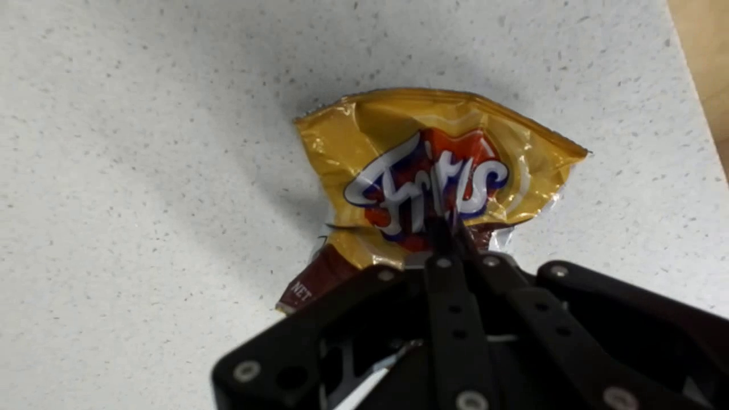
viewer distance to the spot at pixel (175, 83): 20.2 cm.
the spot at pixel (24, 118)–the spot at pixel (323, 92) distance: 16.2 cm.
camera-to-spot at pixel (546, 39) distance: 17.3 cm.
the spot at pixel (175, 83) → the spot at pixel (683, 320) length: 21.5 cm.
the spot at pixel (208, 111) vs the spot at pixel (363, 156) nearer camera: The spot at pixel (363, 156).
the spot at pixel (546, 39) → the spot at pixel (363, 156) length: 9.0 cm.
